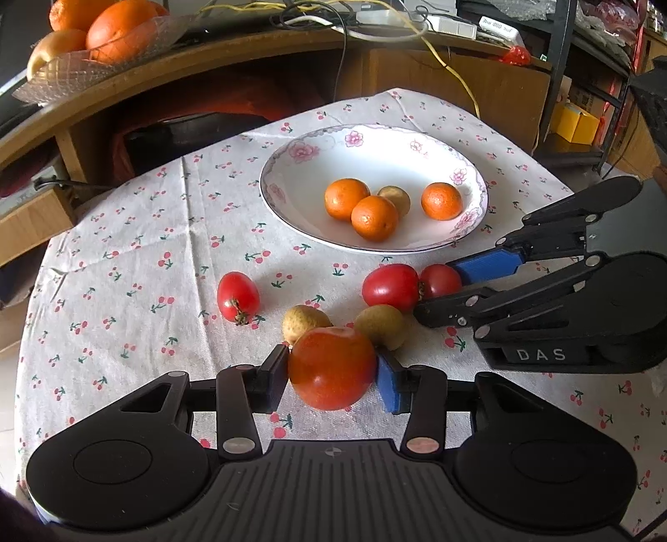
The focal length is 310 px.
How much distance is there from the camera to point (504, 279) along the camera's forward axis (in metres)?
0.21

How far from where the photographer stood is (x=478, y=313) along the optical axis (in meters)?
0.13

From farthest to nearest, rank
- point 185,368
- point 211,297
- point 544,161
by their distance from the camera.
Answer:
1. point 544,161
2. point 211,297
3. point 185,368

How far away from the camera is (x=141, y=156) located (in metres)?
0.34

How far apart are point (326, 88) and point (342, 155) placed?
1.018 ft

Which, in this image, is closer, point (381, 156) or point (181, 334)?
point (181, 334)

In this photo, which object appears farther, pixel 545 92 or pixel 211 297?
pixel 545 92

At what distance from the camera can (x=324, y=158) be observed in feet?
0.93

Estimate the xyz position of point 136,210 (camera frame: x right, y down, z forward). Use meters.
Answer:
(-0.202, -0.073, 0.269)

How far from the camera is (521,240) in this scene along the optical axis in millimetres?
155

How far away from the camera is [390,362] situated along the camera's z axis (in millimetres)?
123

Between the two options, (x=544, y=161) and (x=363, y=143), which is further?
(x=544, y=161)

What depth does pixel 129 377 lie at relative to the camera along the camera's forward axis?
0.16m

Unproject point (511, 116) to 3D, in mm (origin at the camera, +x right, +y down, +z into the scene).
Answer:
(351, -324, 475)

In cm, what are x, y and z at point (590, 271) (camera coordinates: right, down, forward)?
(10.3, -0.4, 9.3)

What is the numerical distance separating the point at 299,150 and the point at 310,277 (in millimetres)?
136

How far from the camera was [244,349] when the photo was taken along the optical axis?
0.18 metres

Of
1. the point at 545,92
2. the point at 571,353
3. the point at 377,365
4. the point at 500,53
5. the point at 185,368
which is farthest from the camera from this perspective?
the point at 545,92

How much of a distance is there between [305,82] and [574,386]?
59.9 cm

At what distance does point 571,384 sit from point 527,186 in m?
0.22

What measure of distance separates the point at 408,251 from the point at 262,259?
10.6 cm

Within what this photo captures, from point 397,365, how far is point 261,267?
0.434ft

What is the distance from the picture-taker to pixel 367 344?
0.448 feet
